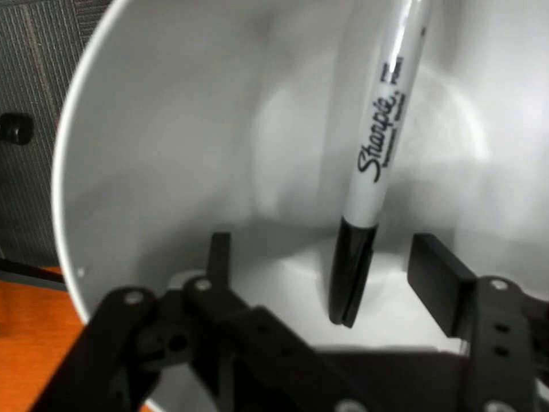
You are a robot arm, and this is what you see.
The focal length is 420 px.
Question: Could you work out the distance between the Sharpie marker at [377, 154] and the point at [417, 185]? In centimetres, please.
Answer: 4.0

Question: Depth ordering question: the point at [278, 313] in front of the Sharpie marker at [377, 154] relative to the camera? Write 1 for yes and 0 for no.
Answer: 0

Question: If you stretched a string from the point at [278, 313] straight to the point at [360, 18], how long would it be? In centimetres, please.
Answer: 11.9

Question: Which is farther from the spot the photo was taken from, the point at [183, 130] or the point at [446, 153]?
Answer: point at [446, 153]

